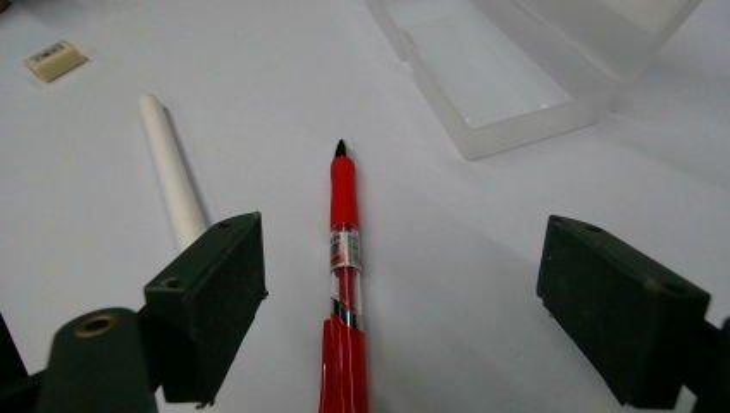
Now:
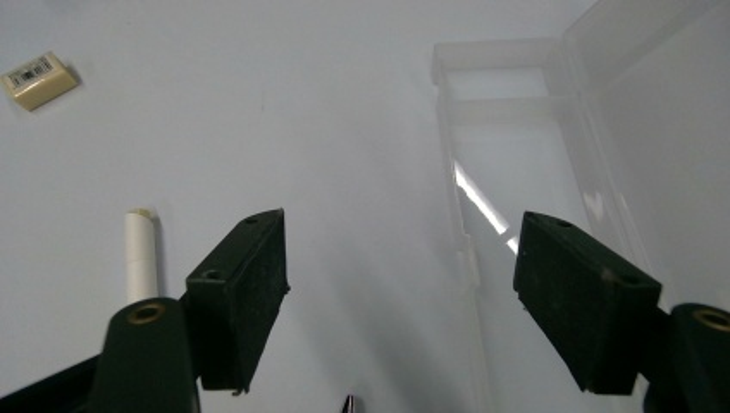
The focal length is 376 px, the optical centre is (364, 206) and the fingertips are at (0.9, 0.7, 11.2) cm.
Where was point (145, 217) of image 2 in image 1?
[156, 103]
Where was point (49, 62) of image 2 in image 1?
[62, 45]
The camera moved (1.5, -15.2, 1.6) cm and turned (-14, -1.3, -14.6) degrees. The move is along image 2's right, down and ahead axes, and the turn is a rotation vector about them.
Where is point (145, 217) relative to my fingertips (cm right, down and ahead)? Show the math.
Same point in image 1: (156, 103)
Lens distortion: small
With the camera's turn undone = (156, 103) rotated by (14, 1.3, 14.6) degrees = (191, -59)
Shift in y = -59 - 217 = -276 px
Pixels from centre = -59 - 206 = -265 px
Depth = (focal length × move down - pixels from centre × move ahead) / shift = (376 × (-15.2) - (-265) × 1.6) / (-276) = (-5715.2 - (-424)) / (-276) = -5291.2 / (-276) = 19.2 cm
Right of the camera = (x - centre x) × depth / focal length = (145 - 364) × 19.2 / 376 = -11.2 cm
Down from the camera = (y - centre y) × depth / focal length = (217 - 206) × 19.2 / 376 = 0.6 cm
From the fingertips = (right, down, depth) - fingertips = (-11.2, 0.6, 19.2) - (0.9, 0.7, 11.2) = (-12.1, -0.1, 8.0) cm
Between the fingers? no
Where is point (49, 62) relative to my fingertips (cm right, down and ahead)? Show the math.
Same point in image 1: (62, 45)
Lens distortion: small
With the camera's turn undone = (62, 45) rotated by (14, 1.3, 14.6) degrees = (93, -162)
Shift in y = -162 - 62 = -224 px
Pixels from centre = -162 - 206 = -368 px
Depth = (focal length × move down - pixels from centre × move ahead) / shift = (376 × (-15.2) - (-368) × 1.6) / (-224) = (-5715.2 - (-588.8)) / (-224) = -5126.4 / (-224) = 22.9 cm
Right of the camera ≈ -19.4 cm
Down from the camera ≈ -8.8 cm
From the fingertips = (right, down, depth) - fingertips = (-19.4, -8.8, 22.9) - (0.9, 0.7, 11.2) = (-20.3, -9.5, 11.7) cm
Between the fingers? no
